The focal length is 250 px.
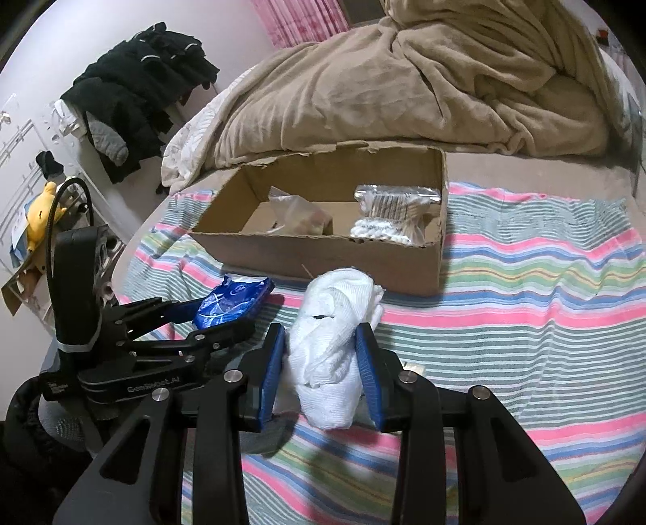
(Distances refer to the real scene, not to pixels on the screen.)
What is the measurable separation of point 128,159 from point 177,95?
1.920 feet

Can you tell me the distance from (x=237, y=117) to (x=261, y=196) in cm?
35.3

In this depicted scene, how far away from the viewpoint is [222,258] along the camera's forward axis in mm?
280

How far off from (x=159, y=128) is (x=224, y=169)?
50.00 inches

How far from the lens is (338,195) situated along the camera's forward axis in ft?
0.932

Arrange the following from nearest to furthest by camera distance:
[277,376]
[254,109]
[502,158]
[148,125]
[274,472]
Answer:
1. [277,376]
2. [274,472]
3. [502,158]
4. [254,109]
5. [148,125]

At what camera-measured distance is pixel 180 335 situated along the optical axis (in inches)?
10.15

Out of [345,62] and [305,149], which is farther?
[305,149]

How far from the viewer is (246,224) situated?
1.084 feet

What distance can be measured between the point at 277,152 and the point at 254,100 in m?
0.154

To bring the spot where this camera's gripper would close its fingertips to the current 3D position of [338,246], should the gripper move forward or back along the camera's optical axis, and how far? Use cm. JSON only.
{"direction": "forward", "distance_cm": 3.7}

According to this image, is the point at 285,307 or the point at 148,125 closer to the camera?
the point at 285,307

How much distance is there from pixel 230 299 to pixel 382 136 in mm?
372

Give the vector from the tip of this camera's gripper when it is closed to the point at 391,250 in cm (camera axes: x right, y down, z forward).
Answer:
(4.4, -4.5, 2.0)

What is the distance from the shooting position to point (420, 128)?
340 mm

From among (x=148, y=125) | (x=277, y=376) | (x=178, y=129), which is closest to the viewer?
(x=277, y=376)

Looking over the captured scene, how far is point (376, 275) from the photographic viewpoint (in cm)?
18.2

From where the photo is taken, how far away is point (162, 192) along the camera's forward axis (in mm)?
1605

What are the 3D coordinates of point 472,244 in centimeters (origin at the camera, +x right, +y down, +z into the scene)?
(13.9, -1.9, 19.4)

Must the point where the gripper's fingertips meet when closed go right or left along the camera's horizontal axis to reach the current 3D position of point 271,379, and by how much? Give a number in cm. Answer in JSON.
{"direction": "left", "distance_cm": 1.8}

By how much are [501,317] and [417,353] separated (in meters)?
0.068

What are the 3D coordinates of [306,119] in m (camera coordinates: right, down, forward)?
(-0.024, -0.280, 0.422)

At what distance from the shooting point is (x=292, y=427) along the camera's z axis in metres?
0.174

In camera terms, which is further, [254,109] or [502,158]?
[254,109]

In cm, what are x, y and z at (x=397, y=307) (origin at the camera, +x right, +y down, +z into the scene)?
(6.2, 3.4, 18.7)

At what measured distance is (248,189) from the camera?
1.071 feet

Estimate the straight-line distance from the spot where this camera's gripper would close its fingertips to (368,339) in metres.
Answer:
0.035
